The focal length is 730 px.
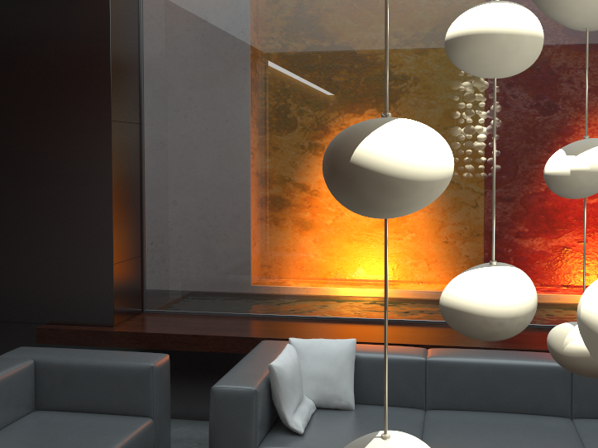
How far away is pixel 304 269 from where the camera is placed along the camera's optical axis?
519 centimetres

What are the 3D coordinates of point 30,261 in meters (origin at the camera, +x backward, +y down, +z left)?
(-5.11, 0.25, 1.84)

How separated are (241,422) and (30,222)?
7.95 feet

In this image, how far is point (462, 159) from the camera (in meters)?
4.89

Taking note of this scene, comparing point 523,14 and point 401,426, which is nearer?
point 523,14

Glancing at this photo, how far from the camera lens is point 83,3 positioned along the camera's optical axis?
16.0ft

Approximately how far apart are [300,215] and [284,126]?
25.1 inches

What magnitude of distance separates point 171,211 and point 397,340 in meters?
1.91

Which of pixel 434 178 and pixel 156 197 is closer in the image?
pixel 434 178

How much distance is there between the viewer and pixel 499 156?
4838 millimetres

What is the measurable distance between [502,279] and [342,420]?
336 cm

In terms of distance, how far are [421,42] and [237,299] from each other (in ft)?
7.28

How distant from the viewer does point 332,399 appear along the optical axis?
12.9 feet

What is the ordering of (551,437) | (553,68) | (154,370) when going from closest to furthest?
(551,437), (154,370), (553,68)

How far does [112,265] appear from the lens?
196 inches

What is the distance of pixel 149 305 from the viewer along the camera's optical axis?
547cm

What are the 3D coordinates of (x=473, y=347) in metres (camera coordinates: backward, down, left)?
(-4.41, 0.74, -1.05)

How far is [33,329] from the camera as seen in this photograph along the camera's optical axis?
5156 mm

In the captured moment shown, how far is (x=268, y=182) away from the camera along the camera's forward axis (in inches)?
204

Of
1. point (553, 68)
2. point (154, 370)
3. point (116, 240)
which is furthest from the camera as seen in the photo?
point (116, 240)

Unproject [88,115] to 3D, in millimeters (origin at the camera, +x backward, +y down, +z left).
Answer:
(-4925, -728, 1402)

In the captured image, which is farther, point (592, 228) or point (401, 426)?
point (592, 228)

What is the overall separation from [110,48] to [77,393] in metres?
2.24
